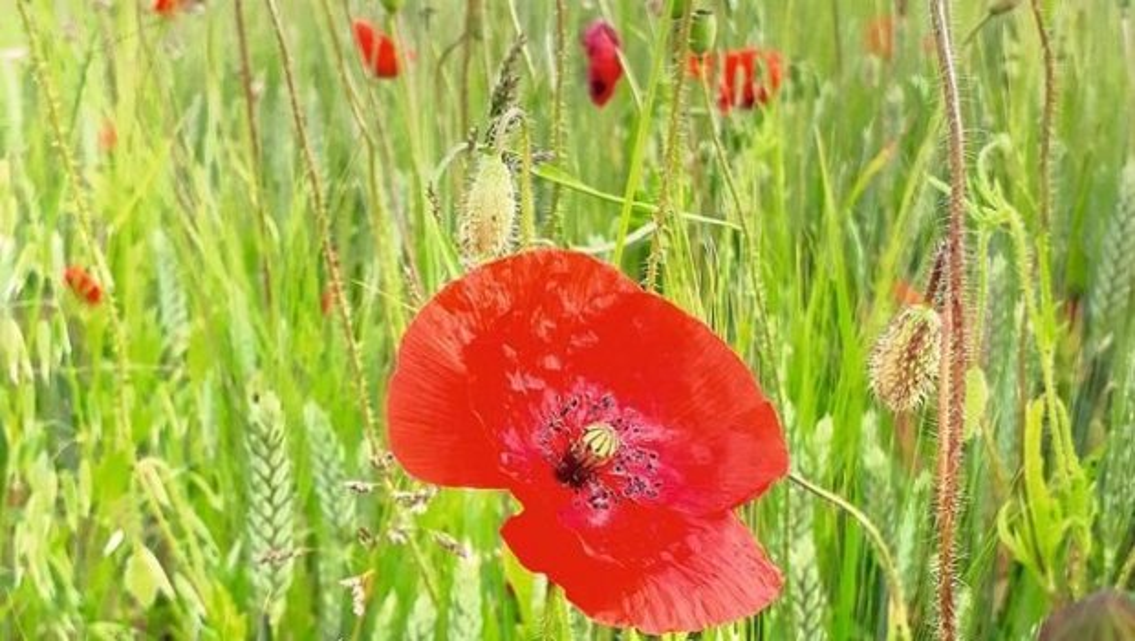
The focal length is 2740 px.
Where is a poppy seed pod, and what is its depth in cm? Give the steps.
Location: (487, 211)
Edge pixels: (478, 262), (497, 154)
Span in pixels = √((497 − 478)² + (262 − 154)²) = 110 px
True span ≈ 2.1 cm
Distance from the camera = focal length × true span / span in pixels = 2740 × 2.1 / 110 = 52.3 cm
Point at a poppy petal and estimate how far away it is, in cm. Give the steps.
Location: (616, 361)
Edge pixels: (447, 292), (784, 464)
Span in pixels = √((784 − 447)² + (464 − 292)²) = 378 px
True span ≈ 6.6 cm
Distance from the camera = focal length × true span / span in pixels = 2740 × 6.6 / 378 = 47.8 cm
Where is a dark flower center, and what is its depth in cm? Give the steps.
Location: (599, 449)
Edge pixels: (553, 407), (656, 497)
Span in pixels = √((656 − 553)² + (497 − 407)²) = 137 px
True span ≈ 2.4 cm
Distance from the camera = focal length × true span / span in pixels = 2740 × 2.4 / 137 = 48.0 cm
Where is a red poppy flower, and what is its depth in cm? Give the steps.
Location: (595, 434)
Edge pixels: (438, 295), (775, 596)
Span in pixels = √((775 − 438)² + (596 − 295)²) = 452 px
True span ≈ 7.8 cm
Distance from the camera = focal length × true span / span in pixels = 2740 × 7.8 / 452 = 47.3 cm
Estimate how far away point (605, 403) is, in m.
0.491
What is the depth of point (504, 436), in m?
0.467
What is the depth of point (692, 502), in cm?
48.7
